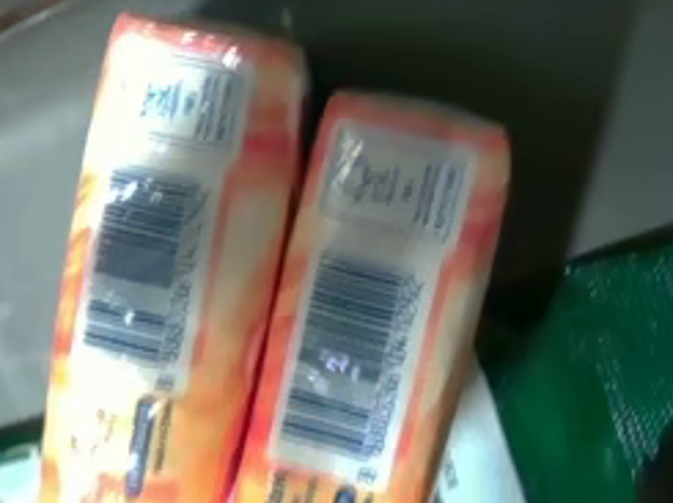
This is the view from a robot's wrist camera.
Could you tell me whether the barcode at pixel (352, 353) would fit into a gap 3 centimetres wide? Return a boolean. True
